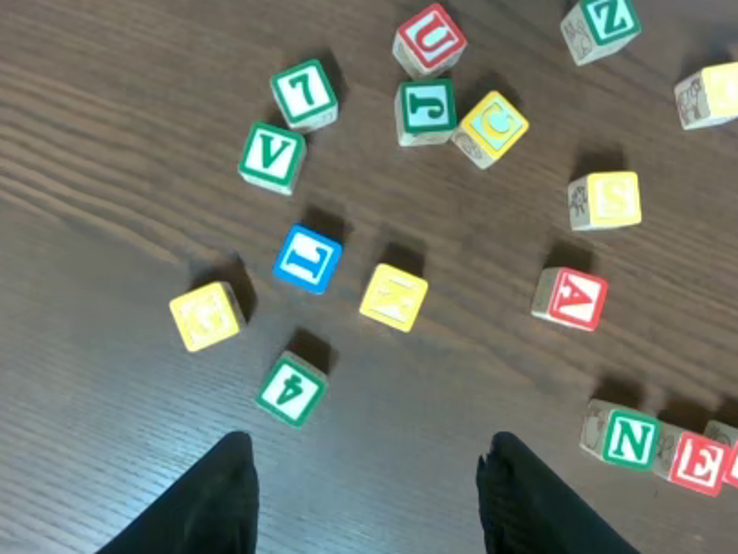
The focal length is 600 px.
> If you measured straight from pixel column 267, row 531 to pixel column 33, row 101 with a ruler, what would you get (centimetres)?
29.2 cm.
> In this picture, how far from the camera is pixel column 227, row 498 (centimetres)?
7.8 cm.
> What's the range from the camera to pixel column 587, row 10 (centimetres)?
34.0 cm.
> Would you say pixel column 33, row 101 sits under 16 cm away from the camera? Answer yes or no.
No.
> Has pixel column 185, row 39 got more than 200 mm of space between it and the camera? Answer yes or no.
Yes.
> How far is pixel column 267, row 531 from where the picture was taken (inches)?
13.9 in.
